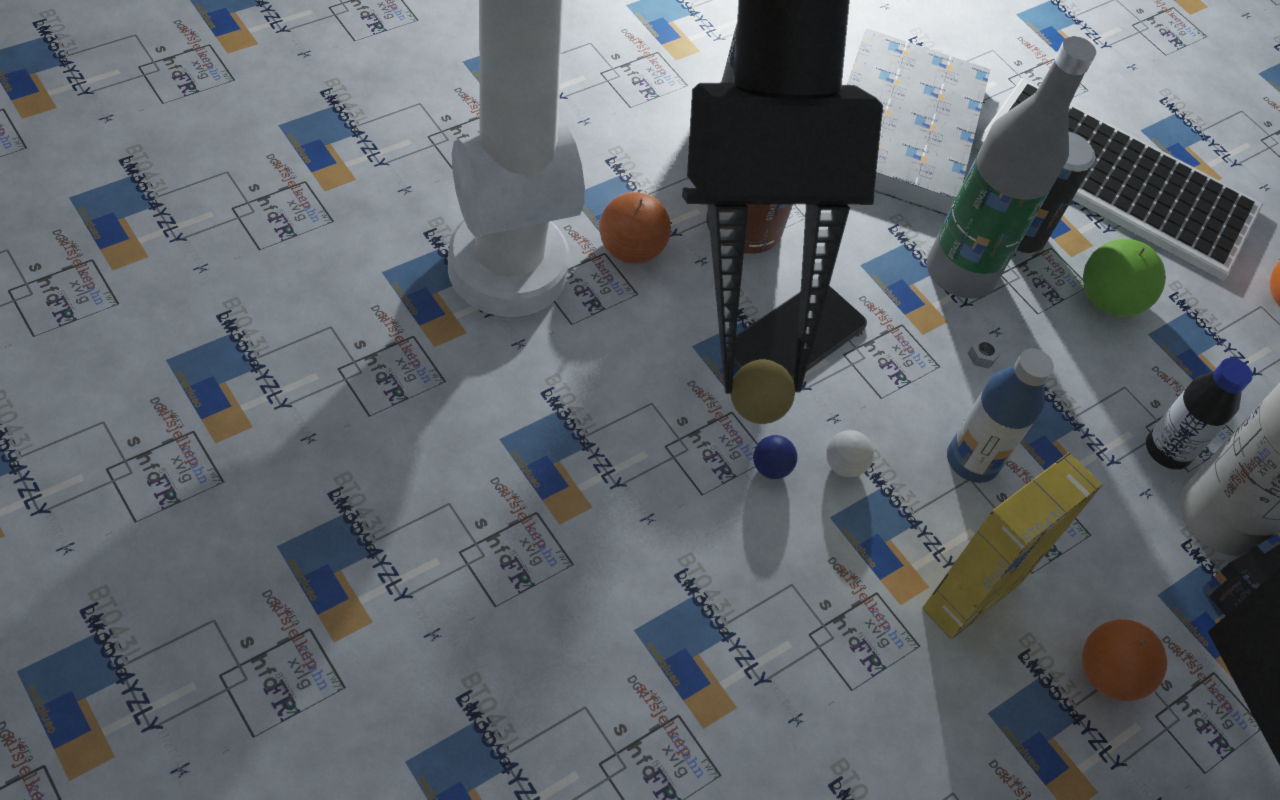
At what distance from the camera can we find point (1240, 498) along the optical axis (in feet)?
4.067

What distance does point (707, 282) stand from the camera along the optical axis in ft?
4.557

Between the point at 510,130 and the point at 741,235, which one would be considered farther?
the point at 510,130

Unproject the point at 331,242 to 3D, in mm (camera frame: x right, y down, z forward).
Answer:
(-297, -152, 1347)

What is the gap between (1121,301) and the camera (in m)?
1.398

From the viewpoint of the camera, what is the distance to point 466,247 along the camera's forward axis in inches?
52.10

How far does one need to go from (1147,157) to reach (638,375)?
67.0cm

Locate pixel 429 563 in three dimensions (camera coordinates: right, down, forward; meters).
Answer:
(-0.176, 0.137, 1.173)

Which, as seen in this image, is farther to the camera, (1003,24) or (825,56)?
(1003,24)

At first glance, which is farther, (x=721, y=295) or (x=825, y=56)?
(x=721, y=295)

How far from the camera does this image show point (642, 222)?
1.339m

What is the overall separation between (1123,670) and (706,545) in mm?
360

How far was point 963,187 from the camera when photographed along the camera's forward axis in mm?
1354

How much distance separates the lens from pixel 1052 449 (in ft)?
4.385

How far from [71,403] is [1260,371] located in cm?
114.8

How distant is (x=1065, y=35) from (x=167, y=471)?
1.157 meters

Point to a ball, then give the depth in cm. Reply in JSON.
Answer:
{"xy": [762, 391], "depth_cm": 84.4}

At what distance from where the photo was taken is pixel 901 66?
5.152ft
